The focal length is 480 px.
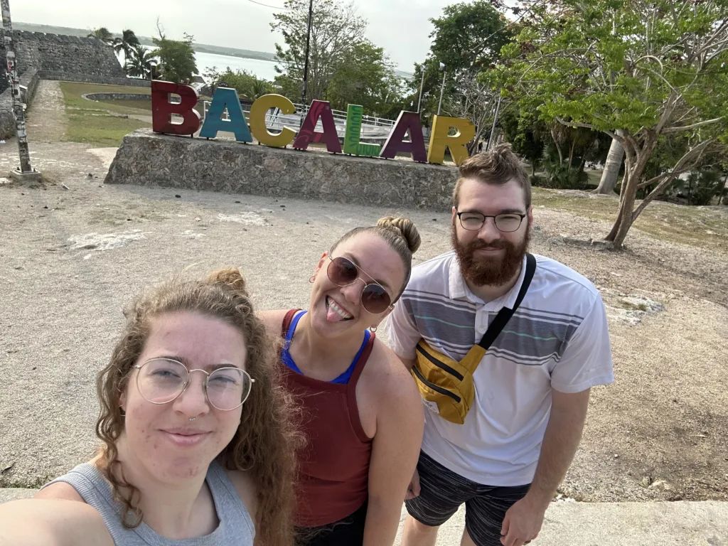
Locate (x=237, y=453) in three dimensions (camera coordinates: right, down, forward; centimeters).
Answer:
(-35, 50, 133)

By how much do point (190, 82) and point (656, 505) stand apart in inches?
1878

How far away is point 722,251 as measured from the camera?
10.2 meters

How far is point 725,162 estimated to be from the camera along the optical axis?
13.5m

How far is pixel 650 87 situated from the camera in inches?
321

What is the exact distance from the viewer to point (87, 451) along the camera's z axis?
2939mm

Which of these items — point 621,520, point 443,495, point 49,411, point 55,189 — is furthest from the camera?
point 55,189

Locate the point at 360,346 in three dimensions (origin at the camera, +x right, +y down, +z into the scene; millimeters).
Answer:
(-13, 245, 1604)

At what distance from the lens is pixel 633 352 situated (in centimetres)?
506

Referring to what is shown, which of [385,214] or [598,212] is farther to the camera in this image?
[598,212]

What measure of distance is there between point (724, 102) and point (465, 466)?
7429 millimetres

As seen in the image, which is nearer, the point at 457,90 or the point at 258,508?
the point at 258,508

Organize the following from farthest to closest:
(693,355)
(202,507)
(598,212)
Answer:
1. (598,212)
2. (693,355)
3. (202,507)

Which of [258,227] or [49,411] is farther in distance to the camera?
[258,227]

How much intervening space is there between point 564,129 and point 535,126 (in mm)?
1736

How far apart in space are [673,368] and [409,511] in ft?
12.7

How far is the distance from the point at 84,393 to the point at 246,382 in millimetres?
2914

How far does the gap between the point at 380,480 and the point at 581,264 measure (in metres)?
7.47

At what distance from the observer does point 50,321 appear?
4.39m

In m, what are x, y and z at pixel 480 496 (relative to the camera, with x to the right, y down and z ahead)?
(0.49, 0.94, 2.04)

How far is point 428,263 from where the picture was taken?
2047mm

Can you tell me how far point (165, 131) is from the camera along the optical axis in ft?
34.7

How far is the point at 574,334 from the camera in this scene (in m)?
1.73
